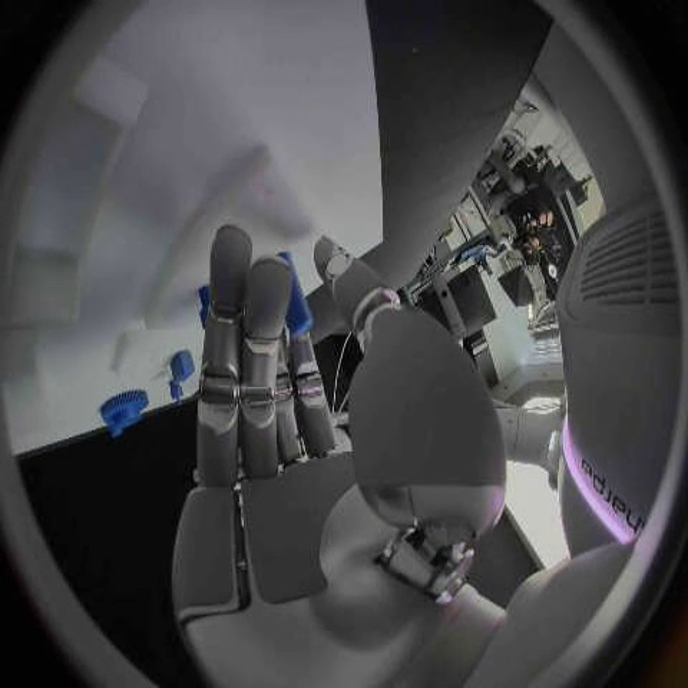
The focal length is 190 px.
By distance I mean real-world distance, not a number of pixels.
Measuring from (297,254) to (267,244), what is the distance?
0.111ft

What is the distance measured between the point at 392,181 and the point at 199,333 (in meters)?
0.18

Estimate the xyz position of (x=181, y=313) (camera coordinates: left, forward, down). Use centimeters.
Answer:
(10.5, 10.3, -1.6)

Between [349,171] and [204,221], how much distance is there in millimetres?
78

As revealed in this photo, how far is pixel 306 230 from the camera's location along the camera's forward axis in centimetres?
11.9

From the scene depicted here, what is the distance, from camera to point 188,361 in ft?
0.45

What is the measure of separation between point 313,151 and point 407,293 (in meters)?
1.10

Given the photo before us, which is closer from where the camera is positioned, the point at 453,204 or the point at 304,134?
the point at 304,134

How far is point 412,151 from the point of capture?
0.325ft

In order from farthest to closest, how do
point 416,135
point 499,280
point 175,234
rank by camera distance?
point 499,280, point 416,135, point 175,234

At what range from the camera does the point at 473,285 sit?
93.4cm

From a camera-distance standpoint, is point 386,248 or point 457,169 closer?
point 457,169

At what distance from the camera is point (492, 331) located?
8.742ft

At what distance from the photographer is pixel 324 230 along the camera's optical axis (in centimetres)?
13.0

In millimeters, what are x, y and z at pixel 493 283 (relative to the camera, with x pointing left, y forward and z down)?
(-2523, 2481, -788)

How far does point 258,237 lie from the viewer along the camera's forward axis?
0.10 meters

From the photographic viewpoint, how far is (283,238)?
11.2 centimetres
